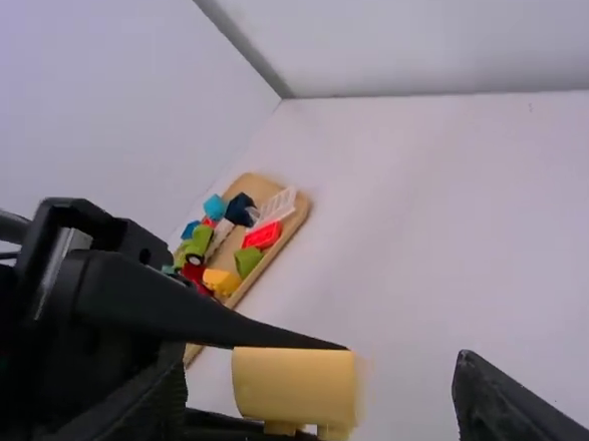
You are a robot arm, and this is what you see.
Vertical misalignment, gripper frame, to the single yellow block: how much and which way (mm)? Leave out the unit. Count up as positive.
-8
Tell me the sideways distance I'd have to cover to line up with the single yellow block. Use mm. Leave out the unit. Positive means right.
-6
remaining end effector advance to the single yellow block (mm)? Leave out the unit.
5
